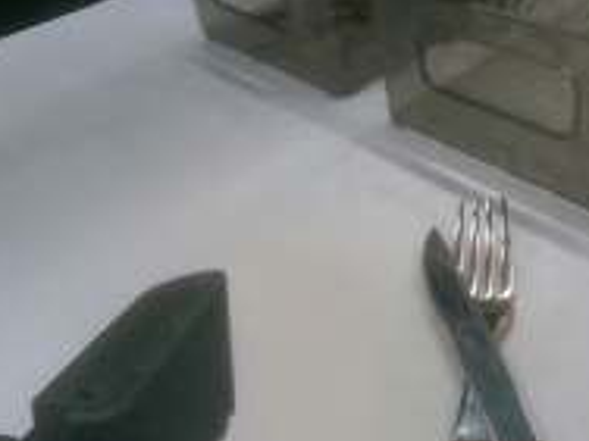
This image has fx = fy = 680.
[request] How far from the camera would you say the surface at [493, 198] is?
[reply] Around 0.292 meters.
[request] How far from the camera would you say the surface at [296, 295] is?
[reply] Around 0.271 meters.
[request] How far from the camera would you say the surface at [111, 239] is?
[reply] Around 0.326 meters.
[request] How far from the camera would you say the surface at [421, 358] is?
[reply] Around 0.233 meters.
